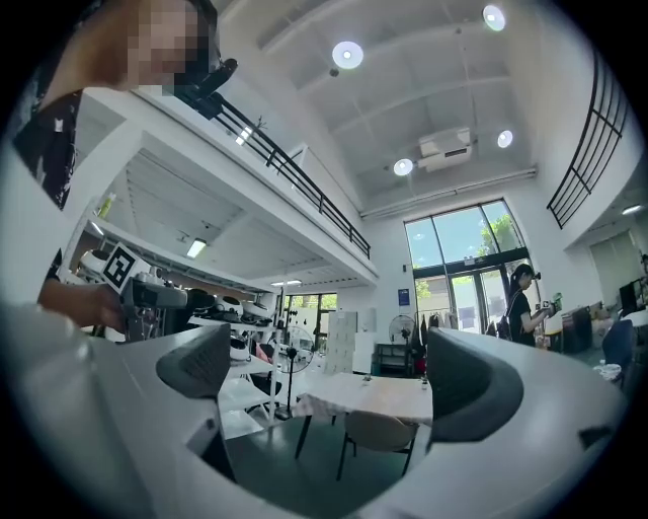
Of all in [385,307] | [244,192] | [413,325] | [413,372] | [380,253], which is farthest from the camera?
[380,253]

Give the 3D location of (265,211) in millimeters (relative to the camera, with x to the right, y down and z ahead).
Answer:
(-691, -539, 1705)

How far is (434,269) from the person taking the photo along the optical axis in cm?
395.5

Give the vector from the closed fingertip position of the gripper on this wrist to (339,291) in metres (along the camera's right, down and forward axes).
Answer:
(0.546, 1.148, 5.118)

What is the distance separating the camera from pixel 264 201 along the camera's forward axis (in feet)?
5.477

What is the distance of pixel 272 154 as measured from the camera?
209.5cm

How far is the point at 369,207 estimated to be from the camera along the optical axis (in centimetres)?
566.1

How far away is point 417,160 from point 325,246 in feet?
12.890

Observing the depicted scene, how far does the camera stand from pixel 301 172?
8.646 ft

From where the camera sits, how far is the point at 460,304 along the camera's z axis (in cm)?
324.2

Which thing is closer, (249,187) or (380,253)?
(249,187)

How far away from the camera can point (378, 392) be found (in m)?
0.913

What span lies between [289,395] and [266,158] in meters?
3.769

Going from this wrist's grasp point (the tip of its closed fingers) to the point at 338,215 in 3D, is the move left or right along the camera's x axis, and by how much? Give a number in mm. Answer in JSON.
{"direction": "right", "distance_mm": 386}

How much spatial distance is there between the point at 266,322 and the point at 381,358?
3563 mm

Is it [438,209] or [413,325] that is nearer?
[413,325]

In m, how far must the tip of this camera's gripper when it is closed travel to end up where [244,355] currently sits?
1.745

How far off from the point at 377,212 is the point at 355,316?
3596 millimetres

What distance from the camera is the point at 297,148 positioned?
11.639 feet

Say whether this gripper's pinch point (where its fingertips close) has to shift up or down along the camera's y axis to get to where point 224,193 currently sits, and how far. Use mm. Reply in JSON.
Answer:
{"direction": "up", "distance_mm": 757}

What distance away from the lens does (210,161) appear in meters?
1.168

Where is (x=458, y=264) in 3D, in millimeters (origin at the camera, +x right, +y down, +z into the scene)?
(3879, 207, 3594)

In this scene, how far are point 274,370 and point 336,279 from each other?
13.014ft

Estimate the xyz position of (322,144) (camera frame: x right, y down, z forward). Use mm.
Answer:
(-49, -3197, 3775)

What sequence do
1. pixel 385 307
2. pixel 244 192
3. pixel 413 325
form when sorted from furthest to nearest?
pixel 385 307, pixel 413 325, pixel 244 192

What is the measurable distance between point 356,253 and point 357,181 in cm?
336.8

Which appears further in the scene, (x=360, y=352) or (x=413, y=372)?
(x=360, y=352)
